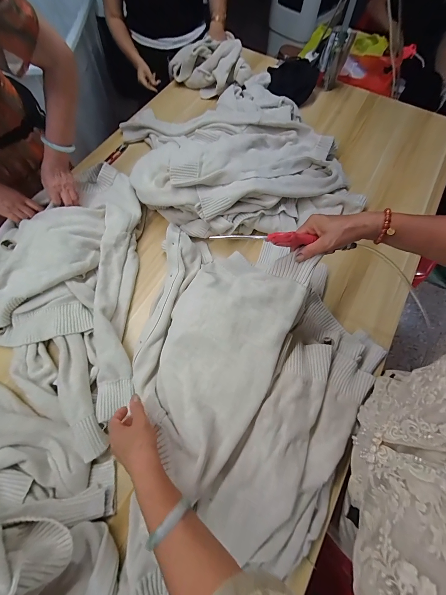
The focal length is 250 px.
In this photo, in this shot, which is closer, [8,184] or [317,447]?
[317,447]

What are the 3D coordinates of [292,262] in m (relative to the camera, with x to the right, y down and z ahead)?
(0.125, -0.066, 0.457)

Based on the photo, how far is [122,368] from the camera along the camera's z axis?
0.524 m

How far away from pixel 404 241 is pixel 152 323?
0.492 m

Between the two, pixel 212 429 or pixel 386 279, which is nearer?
pixel 212 429

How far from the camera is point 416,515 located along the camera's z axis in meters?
0.241

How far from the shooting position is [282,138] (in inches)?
27.20

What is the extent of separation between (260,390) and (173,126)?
0.780m

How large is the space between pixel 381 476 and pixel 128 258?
1.984 ft

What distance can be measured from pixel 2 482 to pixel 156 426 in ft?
0.896

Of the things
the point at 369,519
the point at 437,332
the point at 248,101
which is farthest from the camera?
the point at 437,332

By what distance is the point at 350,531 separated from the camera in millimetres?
491

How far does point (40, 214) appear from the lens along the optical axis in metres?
0.556

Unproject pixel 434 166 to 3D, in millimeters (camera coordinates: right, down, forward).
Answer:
(752, -469, 899)

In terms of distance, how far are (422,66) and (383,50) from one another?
18.51 inches

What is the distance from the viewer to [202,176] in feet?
2.019

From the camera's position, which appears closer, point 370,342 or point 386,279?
point 370,342

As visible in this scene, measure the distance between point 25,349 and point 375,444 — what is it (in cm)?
65.4

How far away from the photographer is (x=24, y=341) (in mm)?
538

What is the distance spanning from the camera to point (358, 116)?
2.931ft

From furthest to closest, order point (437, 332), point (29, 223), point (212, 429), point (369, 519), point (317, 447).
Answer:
1. point (437, 332)
2. point (29, 223)
3. point (317, 447)
4. point (212, 429)
5. point (369, 519)

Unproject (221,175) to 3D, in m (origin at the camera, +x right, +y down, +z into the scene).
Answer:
(-0.005, -0.309, 0.616)

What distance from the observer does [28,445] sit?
466 millimetres
